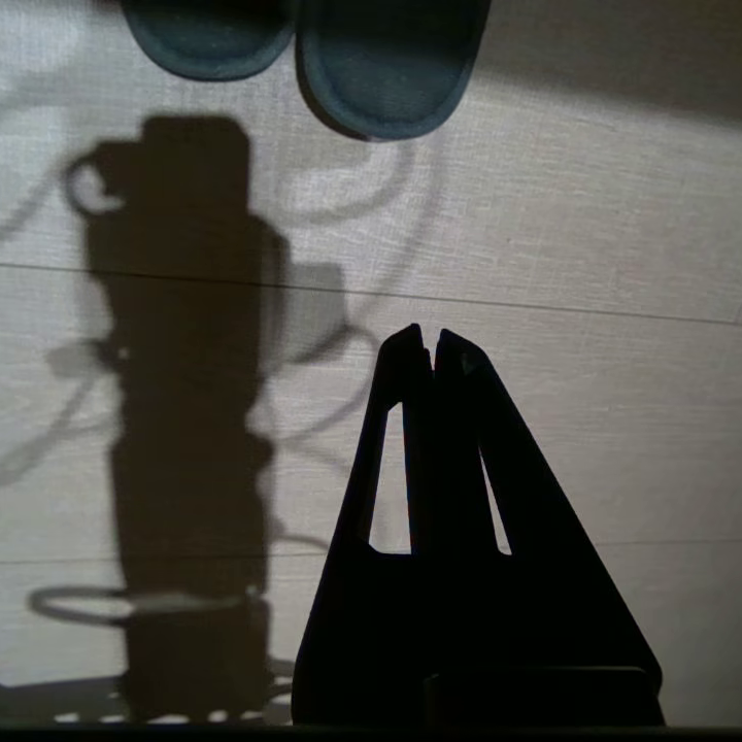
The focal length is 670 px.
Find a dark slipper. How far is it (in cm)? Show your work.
Position in the image: (389, 49)
Edges: (302, 70), (471, 70)
Span in pixels = 471 - 302 = 169 px
Physical span ≈ 7.8 cm
Distance = focal length * physical span / span in pixels = 670 * 7.8 / 169 = 30.9 cm
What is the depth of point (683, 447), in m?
0.51
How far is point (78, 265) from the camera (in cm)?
33.7
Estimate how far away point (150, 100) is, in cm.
31.0
